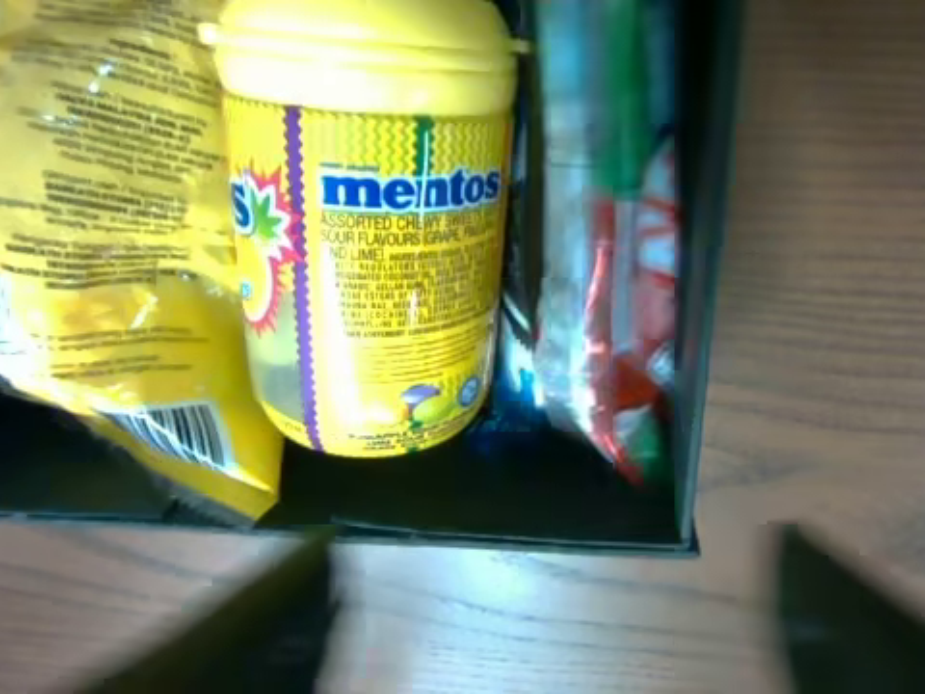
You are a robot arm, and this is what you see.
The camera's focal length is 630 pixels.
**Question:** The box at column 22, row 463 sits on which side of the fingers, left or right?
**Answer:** From what I can see, left.

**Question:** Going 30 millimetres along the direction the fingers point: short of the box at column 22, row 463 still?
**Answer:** yes

